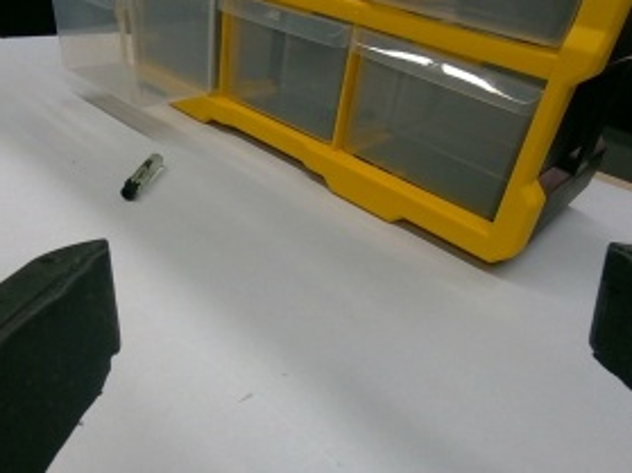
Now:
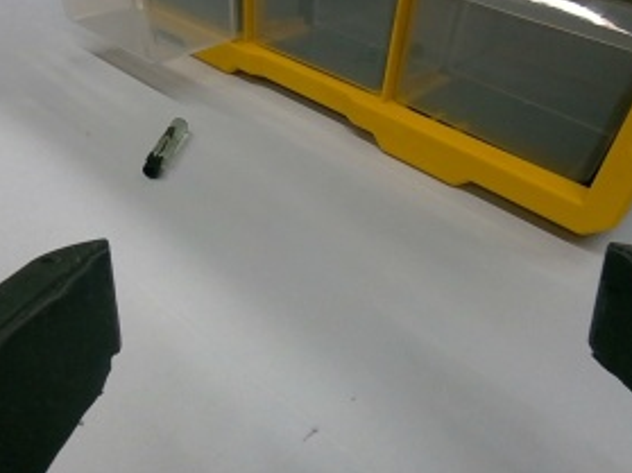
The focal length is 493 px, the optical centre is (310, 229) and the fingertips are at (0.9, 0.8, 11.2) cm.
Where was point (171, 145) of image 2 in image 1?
[147, 174]
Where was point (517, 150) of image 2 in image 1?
[441, 193]
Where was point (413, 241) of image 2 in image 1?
[350, 262]
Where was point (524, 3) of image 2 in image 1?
[438, 73]
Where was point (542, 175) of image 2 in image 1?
[458, 212]
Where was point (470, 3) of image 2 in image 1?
[400, 73]
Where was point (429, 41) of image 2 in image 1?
[378, 107]
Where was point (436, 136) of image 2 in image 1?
[374, 179]
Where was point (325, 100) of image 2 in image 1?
[285, 148]
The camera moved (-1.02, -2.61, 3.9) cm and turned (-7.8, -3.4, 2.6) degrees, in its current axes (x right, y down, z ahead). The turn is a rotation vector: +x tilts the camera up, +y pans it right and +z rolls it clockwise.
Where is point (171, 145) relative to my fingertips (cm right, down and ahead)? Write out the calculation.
Match in image 1: (147, 174)
Lens distortion: small
Corrected for the turn = (147, 174) rotated by (7.8, 3.4, -2.6) degrees = (172, 113)
Disparity in y = 113 − 145 = -32 px
Pixels from centre = 113 − 229 = -116 px
Depth = (focal length × move down − pixels from centre × move ahead) / disparity = (493 × (-2.61) − (-116) × 3.9) / (-32) = (-1286.73 − (-452.4)) / (-32) = -834.33 / (-32) = 26.1 cm
Right of the camera = (x − centre x) × depth / focal length = (171 − 310) × 26.1 / 493 = -7.4 cm
Down from the camera = (y − centre y) × depth / focal length = (145 − 229) × 26.1 / 493 = -4.4 cm
Offset = (right, down, depth) − fingertips = (-7.4, -4.4, 26.1) − (0.9, 0.8, 11.2) = (-8.3, -5.2, 14.9) cm
Would the fingertips close on that exact spot? no
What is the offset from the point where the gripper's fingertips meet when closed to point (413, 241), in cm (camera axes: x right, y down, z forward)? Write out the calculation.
Match in image 1: (350, 262)
Lens distortion: small
Corrected for the turn = (350, 262) rotated by (7.8, 3.4, -2.6) degrees = (380, 192)
Disparity in y = 192 − 241 = -49 px
Pixels from centre = 192 − 229 = -37 px
Depth = (focal length × move down − pixels from centre × move ahead) / disparity = (493 × (-2.61) − (-37) × 3.9) / (-49) = (-1286.73 − (-144.3)) / (-49) = -1142.43 / (-49) = 23.3 cm
Right of the camera = (x − centre x) × depth / focal length = (413 − 310) × 23.3 / 493 = 4.9 cm
Down from the camera = (y − centre y) × depth / focal length = (241 − 229) × 23.3 / 493 = 0.6 cm
Offset = (right, down, depth) − fingertips = (4.9, 0.6, 23.3) − (0.9, 0.8, 11.2) = (4.0, -0.2, 12.1) cm
Would the fingertips close on that exact spot? no
